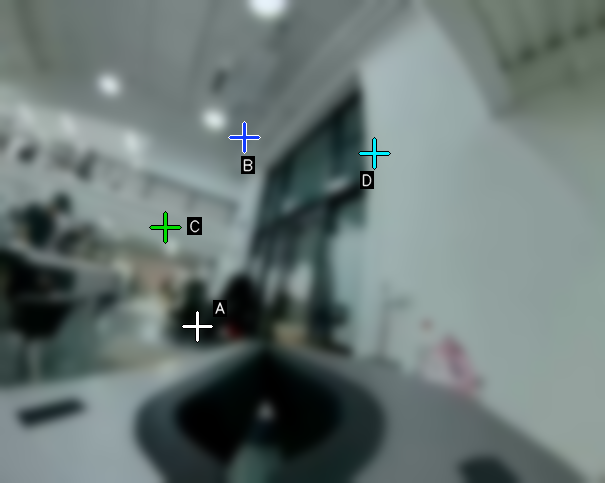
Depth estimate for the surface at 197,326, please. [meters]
3.40
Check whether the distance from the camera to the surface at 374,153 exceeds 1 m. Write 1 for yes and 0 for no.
1
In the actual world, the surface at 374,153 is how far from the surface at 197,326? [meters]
3.95
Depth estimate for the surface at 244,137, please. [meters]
4.85
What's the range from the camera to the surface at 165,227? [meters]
4.47
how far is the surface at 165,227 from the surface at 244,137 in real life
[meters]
3.11
